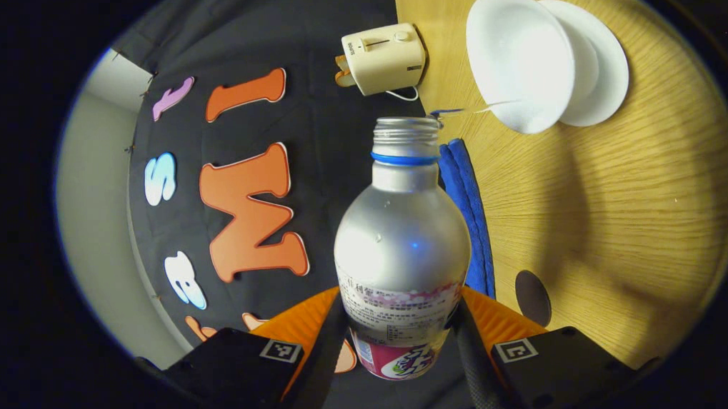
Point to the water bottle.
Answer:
[403,248]

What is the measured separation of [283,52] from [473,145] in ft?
2.051

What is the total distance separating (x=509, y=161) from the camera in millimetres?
203

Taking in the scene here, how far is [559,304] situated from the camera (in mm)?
139

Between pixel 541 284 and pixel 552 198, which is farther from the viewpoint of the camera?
pixel 541 284

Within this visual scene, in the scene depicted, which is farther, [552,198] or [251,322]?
[251,322]

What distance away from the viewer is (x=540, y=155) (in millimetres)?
144

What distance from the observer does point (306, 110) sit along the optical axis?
586 millimetres

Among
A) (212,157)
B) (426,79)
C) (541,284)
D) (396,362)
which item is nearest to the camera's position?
(396,362)

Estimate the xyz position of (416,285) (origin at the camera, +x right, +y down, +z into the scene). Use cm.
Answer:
(1.8, 3.4, 7.7)

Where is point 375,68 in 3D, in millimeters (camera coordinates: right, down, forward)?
(12, -294, 367)

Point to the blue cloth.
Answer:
[467, 213]

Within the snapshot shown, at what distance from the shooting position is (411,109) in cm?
56.8

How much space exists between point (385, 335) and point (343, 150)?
0.531 metres

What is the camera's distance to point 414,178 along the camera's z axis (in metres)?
0.083

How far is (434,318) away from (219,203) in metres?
0.644

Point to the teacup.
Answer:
[521, 60]

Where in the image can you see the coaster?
(533, 298)

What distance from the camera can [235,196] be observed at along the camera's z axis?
0.553 metres

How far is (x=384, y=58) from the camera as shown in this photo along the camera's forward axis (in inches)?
13.59

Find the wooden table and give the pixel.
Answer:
(617, 220)

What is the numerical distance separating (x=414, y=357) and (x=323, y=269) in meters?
0.428
